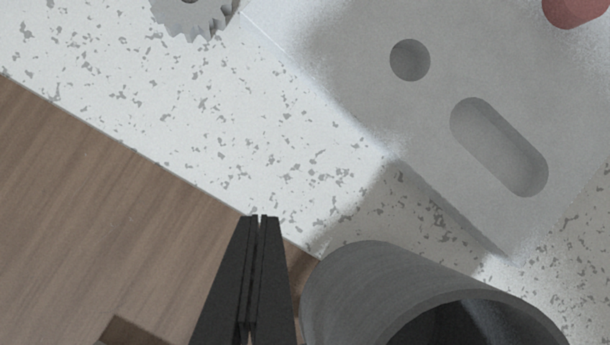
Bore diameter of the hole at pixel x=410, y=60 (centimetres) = 2 cm
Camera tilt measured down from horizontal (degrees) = 82°
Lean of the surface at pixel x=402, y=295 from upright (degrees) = 0°
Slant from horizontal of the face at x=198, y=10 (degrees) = 0°
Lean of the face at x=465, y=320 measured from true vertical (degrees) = 0°
